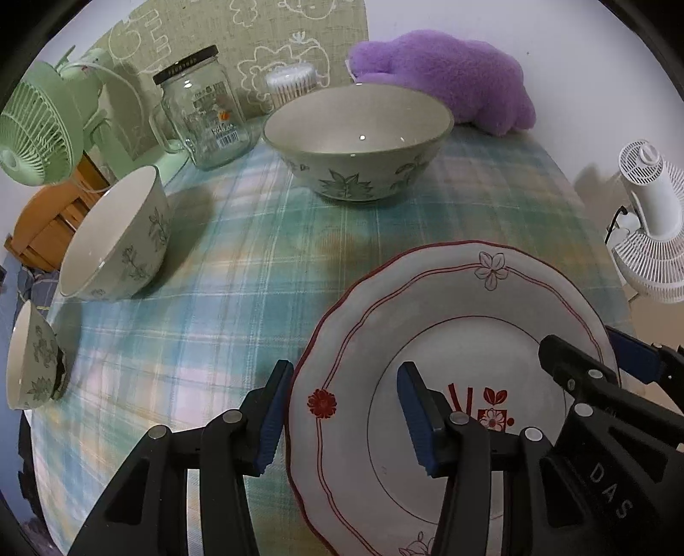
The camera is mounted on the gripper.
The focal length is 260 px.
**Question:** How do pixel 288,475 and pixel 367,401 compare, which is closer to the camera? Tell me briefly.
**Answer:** Closer: pixel 288,475

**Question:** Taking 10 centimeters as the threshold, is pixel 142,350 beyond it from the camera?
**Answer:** Yes.

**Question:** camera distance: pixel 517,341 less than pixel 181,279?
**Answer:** Yes.

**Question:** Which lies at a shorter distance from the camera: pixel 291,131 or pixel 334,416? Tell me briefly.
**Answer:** Pixel 334,416 is closer to the camera.

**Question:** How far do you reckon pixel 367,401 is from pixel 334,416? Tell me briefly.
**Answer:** They're about 2.0 centimeters apart.

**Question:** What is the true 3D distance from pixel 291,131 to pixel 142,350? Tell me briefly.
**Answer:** They're about 19.6 centimeters apart.

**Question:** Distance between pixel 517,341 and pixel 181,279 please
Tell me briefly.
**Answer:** Straight line: 23.3 centimeters.

